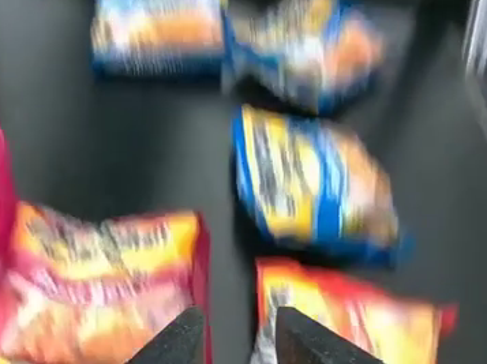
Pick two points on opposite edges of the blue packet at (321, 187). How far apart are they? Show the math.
Physical span ~ 11.4 cm
Endpoints: (236, 169), (392, 202)
Span in the image = sqrt((392 - 236)**2 + (202 - 169)**2) = 159 px
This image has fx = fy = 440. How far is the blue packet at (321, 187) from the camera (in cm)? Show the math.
Distance from the camera = focal length * physical span / span in the image = 440 * 11.4 / 159 = 31.5 cm
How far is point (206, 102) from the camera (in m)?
0.40
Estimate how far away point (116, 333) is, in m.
0.24
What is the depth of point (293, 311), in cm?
10.3
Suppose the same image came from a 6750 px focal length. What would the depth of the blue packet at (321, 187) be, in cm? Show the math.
Distance from the camera = focal length * physical span / span in the image = 6750 * 11.4 / 159 = 484.0 cm
